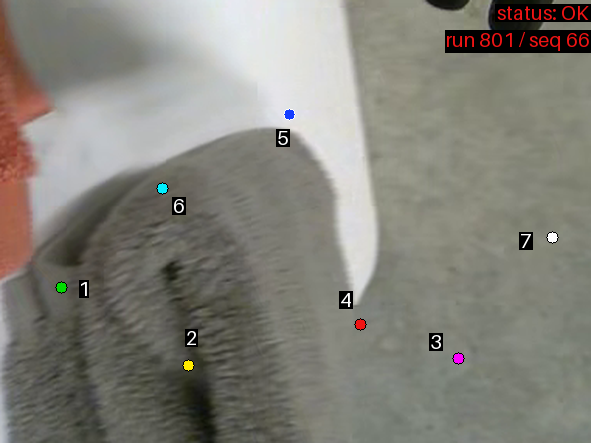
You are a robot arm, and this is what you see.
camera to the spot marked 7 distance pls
~56.3cm

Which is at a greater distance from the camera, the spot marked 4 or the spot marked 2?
the spot marked 4

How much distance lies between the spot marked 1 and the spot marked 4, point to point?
~52.4cm

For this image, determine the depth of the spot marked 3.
~64.4cm

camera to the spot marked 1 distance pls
~17.3cm

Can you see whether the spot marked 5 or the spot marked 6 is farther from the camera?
the spot marked 5

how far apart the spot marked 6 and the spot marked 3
~53.8cm

